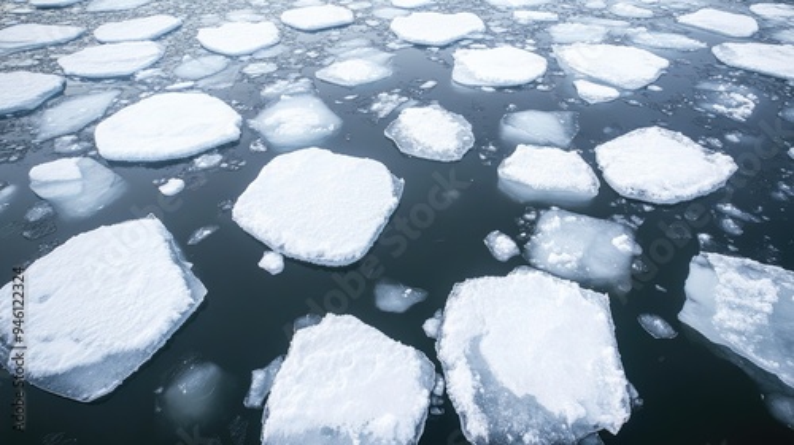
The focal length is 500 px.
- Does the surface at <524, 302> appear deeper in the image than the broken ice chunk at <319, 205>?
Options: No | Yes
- No
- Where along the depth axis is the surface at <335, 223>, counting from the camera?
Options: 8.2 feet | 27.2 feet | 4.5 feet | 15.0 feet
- 15.0 feet
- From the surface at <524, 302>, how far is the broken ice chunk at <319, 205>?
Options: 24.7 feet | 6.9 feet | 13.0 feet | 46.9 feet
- 6.9 feet
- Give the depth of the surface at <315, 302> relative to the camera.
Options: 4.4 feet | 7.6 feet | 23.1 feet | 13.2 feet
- 13.2 feet
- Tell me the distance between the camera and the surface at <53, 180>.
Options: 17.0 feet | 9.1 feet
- 17.0 feet
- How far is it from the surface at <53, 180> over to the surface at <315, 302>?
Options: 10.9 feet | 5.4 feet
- 10.9 feet
